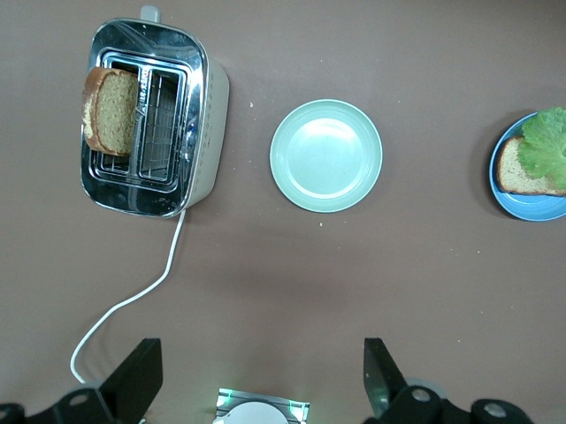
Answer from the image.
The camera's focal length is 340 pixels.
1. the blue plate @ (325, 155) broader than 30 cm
No
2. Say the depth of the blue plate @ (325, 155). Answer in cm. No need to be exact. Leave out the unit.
62
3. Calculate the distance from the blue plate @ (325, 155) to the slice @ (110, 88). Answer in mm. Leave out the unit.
353
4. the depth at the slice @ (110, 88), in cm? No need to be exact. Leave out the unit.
41
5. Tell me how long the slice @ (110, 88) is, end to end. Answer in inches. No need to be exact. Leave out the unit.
4
